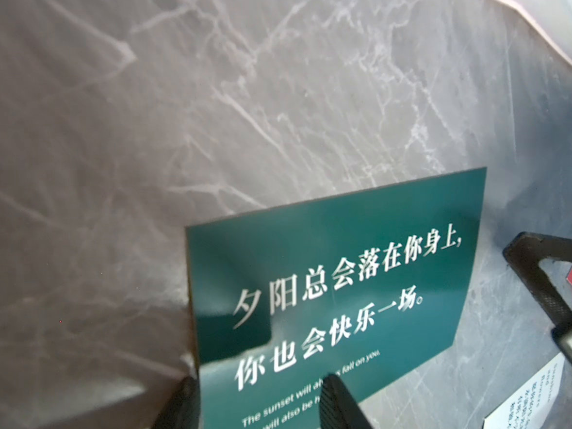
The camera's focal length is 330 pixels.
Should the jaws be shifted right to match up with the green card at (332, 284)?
yes

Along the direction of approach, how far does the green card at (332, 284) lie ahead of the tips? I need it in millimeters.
About 29mm, forward only.

